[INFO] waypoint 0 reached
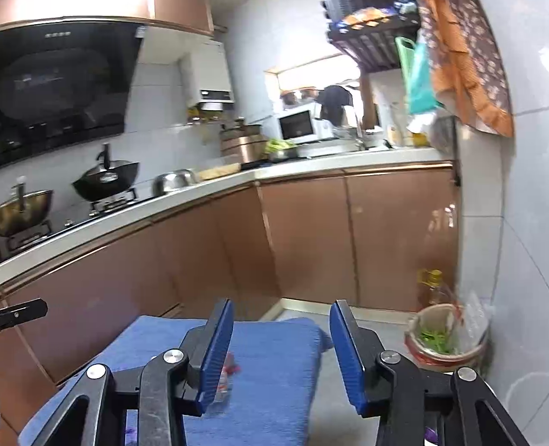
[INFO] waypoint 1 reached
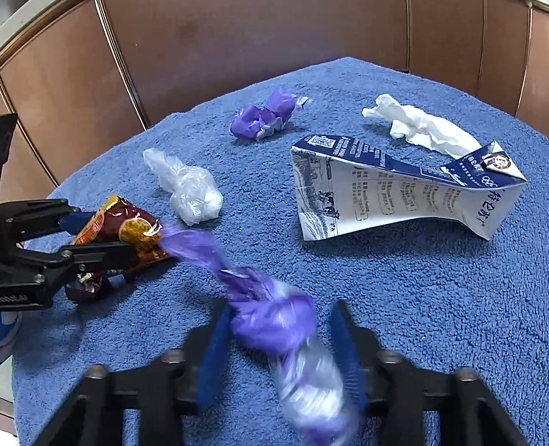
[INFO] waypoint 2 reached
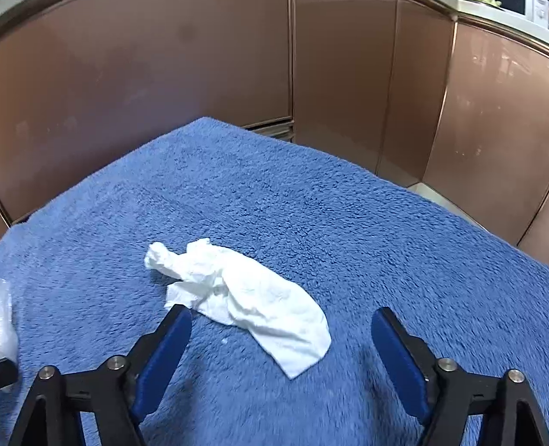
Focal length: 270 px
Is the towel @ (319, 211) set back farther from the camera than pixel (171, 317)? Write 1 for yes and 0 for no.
1

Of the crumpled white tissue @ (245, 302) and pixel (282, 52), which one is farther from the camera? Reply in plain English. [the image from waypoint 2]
Between pixel (282, 52) and the crumpled white tissue @ (245, 302), the greater distance from the camera belongs to pixel (282, 52).

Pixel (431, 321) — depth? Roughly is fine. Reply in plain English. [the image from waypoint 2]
By my estimate, pixel (431, 321) is 14 cm from the camera.

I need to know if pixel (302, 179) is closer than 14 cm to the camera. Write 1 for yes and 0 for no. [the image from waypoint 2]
0

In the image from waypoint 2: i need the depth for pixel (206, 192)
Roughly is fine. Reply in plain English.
Pixel (206, 192) is at a depth of 25 cm.

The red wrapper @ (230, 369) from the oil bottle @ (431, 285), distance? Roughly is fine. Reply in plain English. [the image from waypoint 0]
The oil bottle @ (431, 285) lies at a distance from the red wrapper @ (230, 369) of about 80 cm.

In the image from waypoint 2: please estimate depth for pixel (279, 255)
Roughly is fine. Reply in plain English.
Pixel (279, 255) sits 19 cm from the camera.

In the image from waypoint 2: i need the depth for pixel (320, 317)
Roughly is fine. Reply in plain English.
The depth of pixel (320, 317) is 14 cm.

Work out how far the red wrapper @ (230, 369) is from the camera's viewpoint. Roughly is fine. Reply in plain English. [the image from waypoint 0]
The estimated depth of the red wrapper @ (230, 369) from the camera is 49 cm.

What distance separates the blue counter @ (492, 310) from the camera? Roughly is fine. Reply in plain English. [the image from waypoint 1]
The image puts the blue counter @ (492, 310) at a depth of 10 cm.

